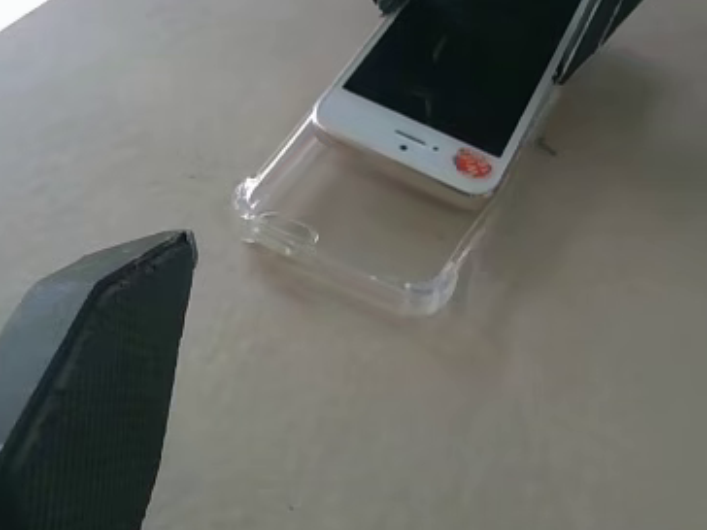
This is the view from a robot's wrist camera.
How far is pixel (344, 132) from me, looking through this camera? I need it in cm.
~21.3 centimetres

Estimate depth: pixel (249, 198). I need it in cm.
~20.4 centimetres

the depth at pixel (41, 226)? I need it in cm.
~19.5 centimetres

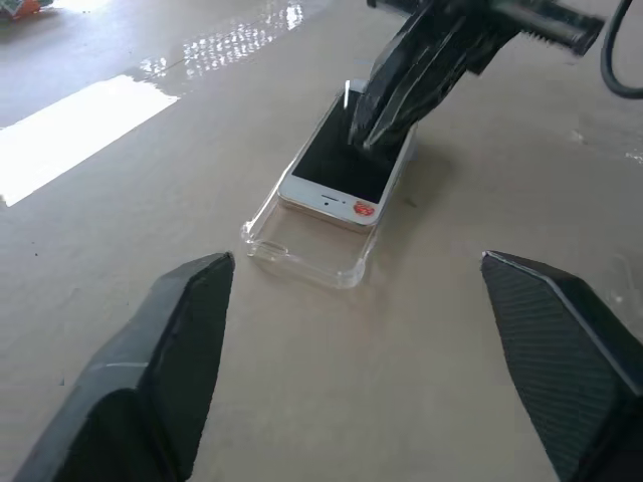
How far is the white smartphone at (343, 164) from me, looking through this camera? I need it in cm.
~22.3 centimetres

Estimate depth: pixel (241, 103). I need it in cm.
~26.9 centimetres

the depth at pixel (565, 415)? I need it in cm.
~6.8 centimetres

